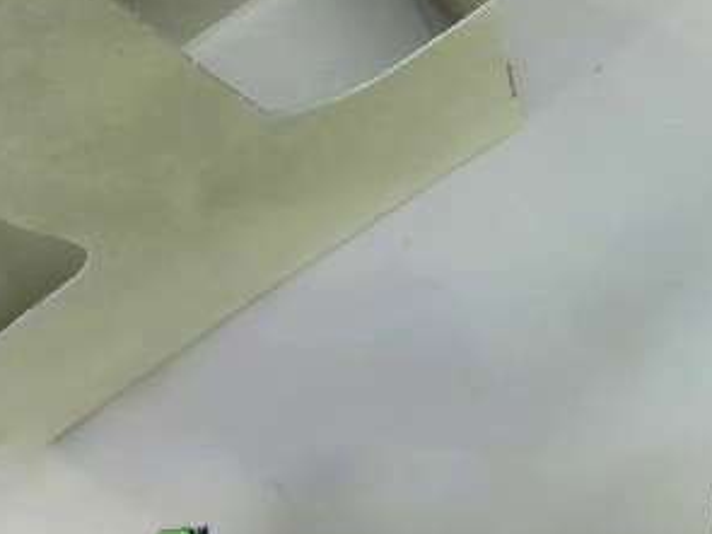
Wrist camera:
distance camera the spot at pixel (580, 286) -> 23.7cm
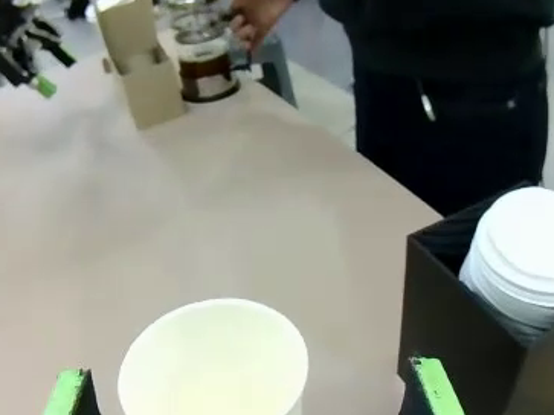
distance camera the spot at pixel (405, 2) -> 62.4cm
